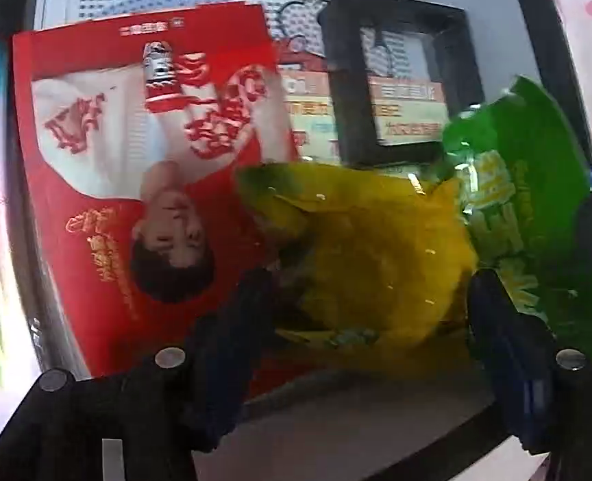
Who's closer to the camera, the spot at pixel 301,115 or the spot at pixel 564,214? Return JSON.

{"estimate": "spot at pixel 564,214"}

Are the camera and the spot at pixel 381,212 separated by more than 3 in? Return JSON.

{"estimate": true}

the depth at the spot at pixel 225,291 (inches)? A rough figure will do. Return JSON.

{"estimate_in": 5}

